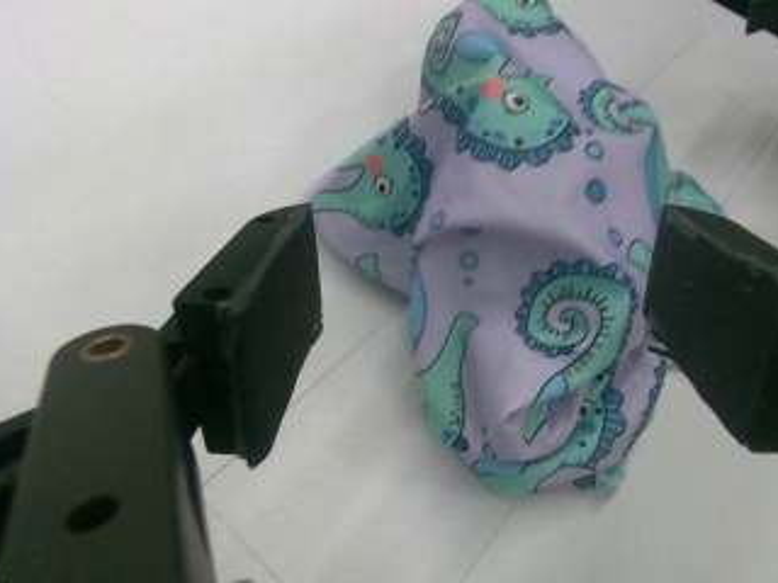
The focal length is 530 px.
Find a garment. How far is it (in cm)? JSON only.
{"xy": [489, 207], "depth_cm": 17.2}
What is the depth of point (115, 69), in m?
0.284
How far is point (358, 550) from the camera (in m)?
0.189
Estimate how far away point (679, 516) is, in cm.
22.0
